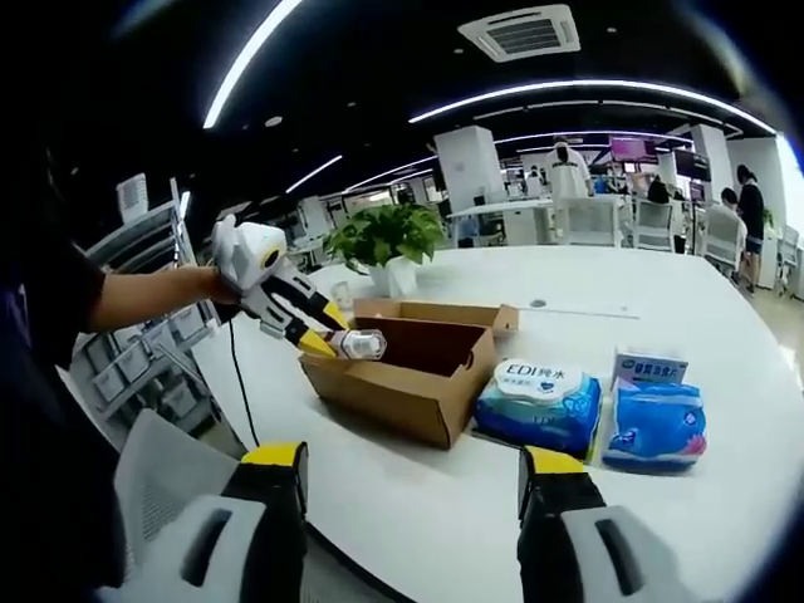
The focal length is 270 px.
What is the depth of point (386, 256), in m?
0.69
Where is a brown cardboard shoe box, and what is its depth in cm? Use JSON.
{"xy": [436, 364], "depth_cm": 44.7}
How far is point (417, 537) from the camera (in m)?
0.20
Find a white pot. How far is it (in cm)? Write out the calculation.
Location: (395, 282)
Endpoints: (372, 277), (415, 277)
Apparent span = 415 − 372 = 43 px
Actual span ≈ 14.0 cm
Distance = focal length × actual span ÷ apparent span = 270 × 14.0 ÷ 43 = 87.9 cm
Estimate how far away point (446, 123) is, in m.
4.26
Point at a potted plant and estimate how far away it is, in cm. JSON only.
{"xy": [386, 239], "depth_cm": 75.0}
